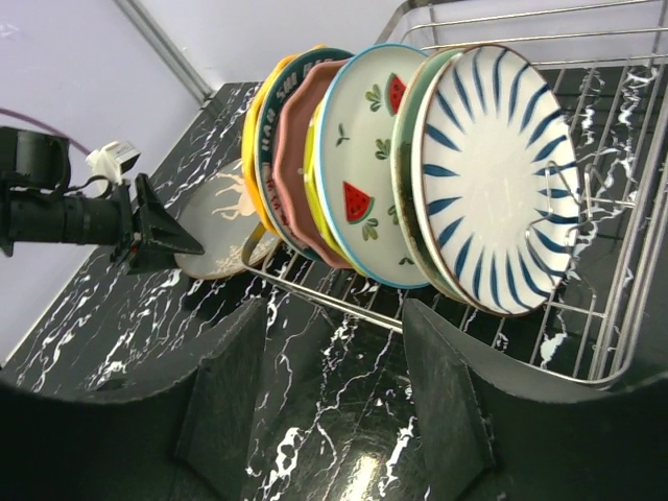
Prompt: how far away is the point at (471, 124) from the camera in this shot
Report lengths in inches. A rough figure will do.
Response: 12 in

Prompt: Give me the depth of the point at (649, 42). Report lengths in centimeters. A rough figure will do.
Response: 42 cm

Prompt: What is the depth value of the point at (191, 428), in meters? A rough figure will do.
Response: 0.08 m

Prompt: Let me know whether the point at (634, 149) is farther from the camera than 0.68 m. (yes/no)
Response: no

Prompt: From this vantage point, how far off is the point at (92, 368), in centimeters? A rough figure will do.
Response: 55 cm

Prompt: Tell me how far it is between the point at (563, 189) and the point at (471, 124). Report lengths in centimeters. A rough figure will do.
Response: 13 cm

